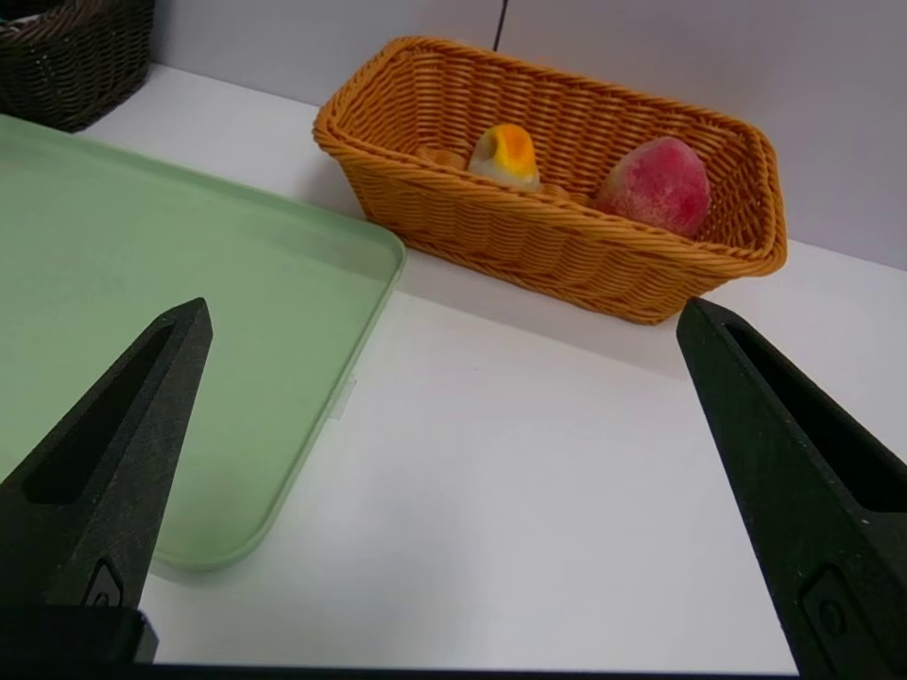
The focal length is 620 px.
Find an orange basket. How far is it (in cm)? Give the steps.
Location: (537, 235)
Endpoints: (321, 110), (787, 252)
Apparent size = √((787 − 321)² + (252 − 110)²) = 487 px
True size ≈ 29.1 cm
Depth = focal length × true size / apparent size = 620 × 29.1 / 487 = 37.0 cm
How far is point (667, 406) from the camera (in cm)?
37.3
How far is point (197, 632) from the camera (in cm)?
25.9
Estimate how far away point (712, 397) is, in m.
0.11
